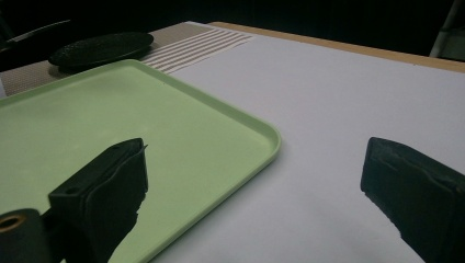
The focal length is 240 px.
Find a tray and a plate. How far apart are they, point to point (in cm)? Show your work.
Tray: pixel (120, 102), depth ≈ 33.2 cm
Plate: pixel (95, 52), depth ≈ 51.2 cm
Offset in the image plane ≈ 19.0 cm
Depth offset = 51.2 - 33.2 = 18.0 cm
Straight-line distance = √(offset in the image plane² + depth offset²) = √(19.0² + 18.0²) = 26.2 cm
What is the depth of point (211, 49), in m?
0.49
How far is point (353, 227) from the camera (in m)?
0.17
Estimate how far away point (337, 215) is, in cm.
17.5
